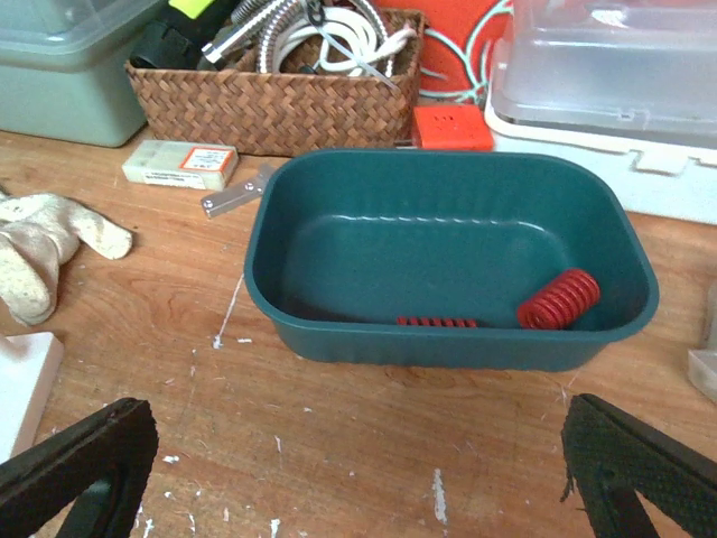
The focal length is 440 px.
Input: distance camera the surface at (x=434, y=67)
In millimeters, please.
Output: In this image, the depth of the surface at (x=434, y=67) is roughly 518 millimeters.
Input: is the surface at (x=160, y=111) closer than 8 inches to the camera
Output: No
